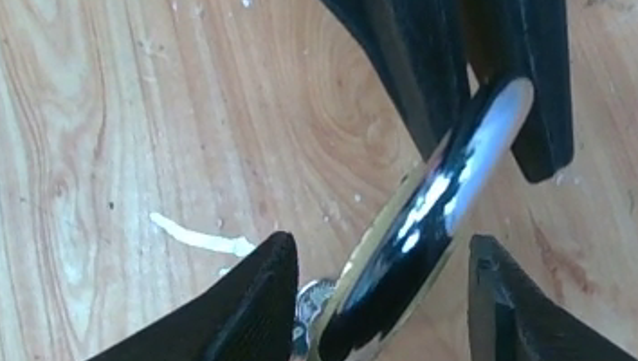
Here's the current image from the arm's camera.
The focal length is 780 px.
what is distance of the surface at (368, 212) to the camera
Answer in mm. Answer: Roughly 221mm from the viewpoint.
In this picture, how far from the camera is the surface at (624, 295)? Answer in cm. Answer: Maybe 21.0cm.
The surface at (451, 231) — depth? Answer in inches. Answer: I'd say 3.5in.
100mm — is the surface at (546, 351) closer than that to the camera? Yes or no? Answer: Yes
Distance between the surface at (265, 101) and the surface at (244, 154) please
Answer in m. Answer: My estimate is 0.017m.
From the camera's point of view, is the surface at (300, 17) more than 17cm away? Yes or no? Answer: Yes
